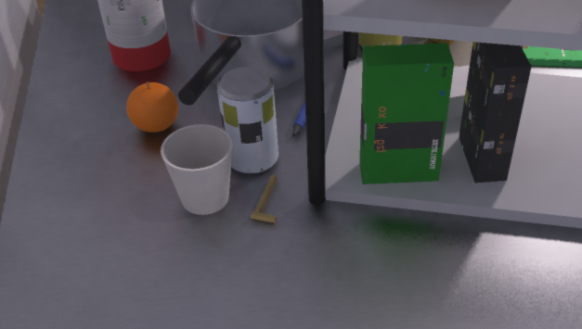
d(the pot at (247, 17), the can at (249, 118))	34.1 centimetres
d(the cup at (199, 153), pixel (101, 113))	21.3 centimetres
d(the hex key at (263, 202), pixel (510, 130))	29.8 centimetres
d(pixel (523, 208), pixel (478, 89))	14.9 centimetres
